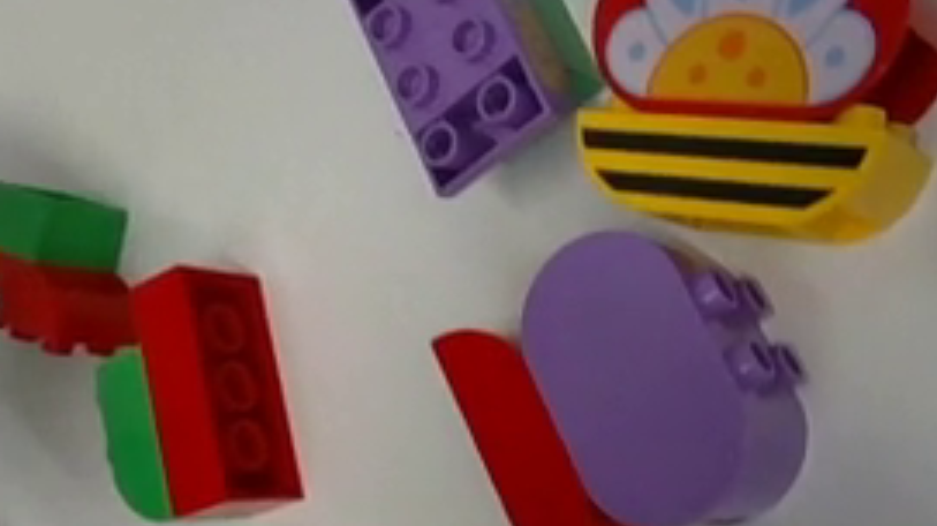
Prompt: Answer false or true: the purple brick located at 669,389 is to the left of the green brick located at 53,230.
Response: false

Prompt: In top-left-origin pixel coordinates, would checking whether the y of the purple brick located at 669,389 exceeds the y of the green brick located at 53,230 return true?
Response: yes

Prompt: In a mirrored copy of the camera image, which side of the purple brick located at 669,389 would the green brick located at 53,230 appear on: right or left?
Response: right

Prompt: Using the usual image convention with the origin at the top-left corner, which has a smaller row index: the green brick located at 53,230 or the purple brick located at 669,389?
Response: the green brick

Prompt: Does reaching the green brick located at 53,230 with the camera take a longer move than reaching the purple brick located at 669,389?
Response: yes

